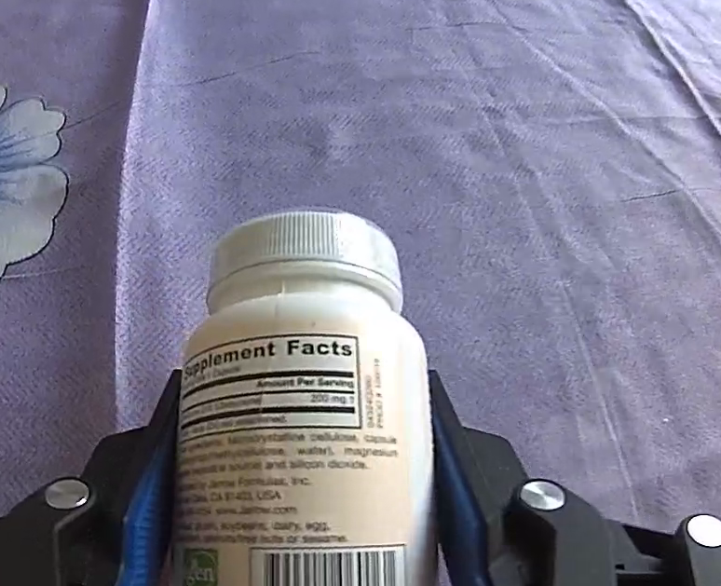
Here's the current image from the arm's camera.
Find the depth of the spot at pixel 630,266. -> 17.7 centimeters
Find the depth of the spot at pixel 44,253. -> 15.9 centimeters
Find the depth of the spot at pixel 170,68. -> 20.3 centimeters
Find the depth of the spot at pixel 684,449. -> 14.8 centimeters
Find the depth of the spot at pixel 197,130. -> 18.8 centimeters
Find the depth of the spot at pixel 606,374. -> 15.8 centimeters
